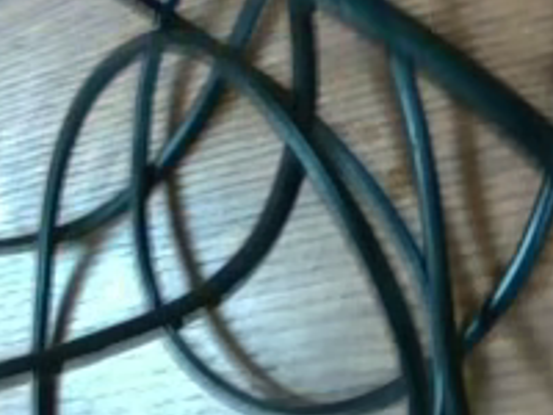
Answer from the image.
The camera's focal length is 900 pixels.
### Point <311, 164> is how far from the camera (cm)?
Point <311, 164> sits about 15.5 centimeters away.

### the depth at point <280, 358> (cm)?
It's about 15.8 centimeters away.

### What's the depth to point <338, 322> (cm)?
That's 15.4 centimeters.

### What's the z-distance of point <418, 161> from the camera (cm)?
It's roughly 14.5 centimeters from the lens.

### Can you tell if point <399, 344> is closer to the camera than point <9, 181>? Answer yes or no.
yes

